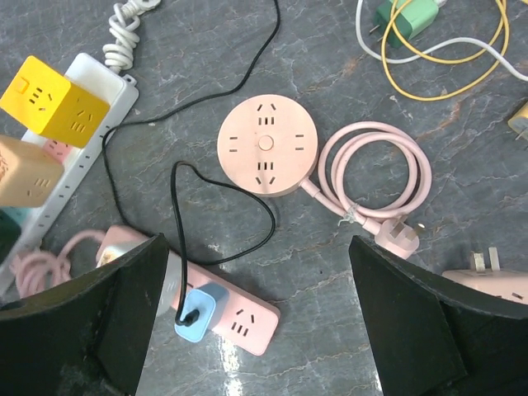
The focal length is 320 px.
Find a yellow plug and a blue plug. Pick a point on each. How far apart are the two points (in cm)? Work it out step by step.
Yellow plug: pixel (52, 106), depth ≈ 29.6 cm
Blue plug: pixel (209, 297), depth ≈ 27.7 cm
Difference across the image ≈ 22.7 cm
Depth difference = 29.6 − 27.7 = 1.9 cm
Straight-line distance = √(difference across the image² + depth difference²) = √(22.7² + 1.9²) = 22.8 cm
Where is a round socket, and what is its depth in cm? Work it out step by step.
Position in the image: (268, 134)
Edges: (217, 145), (317, 145)
Size in the image = 317 − 217 = 100 px
Real size ≈ 9.9 cm
Depth = focal length × real size ÷ size in the image = 320 × 9.9 ÷ 100 = 31.7 cm
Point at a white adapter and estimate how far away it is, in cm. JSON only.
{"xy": [503, 284], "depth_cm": 24.2}
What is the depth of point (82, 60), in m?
0.36
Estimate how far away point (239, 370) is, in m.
0.33
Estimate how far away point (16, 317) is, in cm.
6.2
